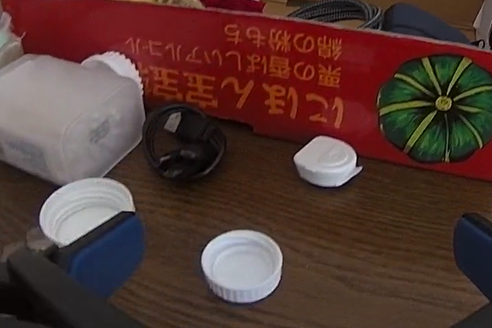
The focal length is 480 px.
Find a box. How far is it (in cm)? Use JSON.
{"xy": [413, 101], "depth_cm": 22.0}
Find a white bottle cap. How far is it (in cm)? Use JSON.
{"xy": [82, 203], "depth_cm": 18.8}
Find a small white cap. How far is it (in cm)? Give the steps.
Location: (241, 262)
Edge pixels: (201, 266), (281, 266)
Size in the image = 281 - 201 = 80 px
True size: about 3.0 cm
Distance from the camera = focal length * true size / size in the image = 480 * 3.0 / 80 = 18.0 cm
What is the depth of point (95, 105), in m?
0.213
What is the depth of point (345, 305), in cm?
16.7
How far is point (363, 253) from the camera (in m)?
0.190
